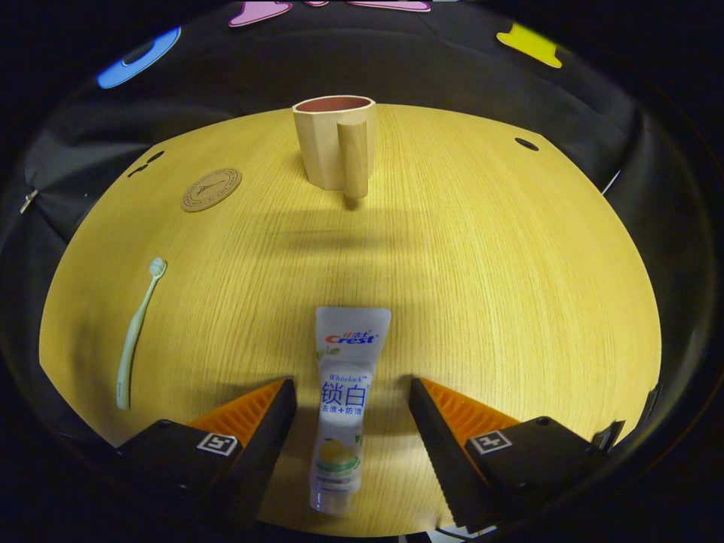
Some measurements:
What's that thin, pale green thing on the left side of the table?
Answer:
A toothbrush
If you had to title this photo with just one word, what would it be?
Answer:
Toiletries
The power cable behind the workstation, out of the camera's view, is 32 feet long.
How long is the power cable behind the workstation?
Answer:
The power cable is 32 feet long.
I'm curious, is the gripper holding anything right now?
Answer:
No, its jaws are open
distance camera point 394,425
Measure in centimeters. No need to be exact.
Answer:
Roughly 13 centimeters
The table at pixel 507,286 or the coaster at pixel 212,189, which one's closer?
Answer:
The table
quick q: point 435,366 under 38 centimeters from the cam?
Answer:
Yes
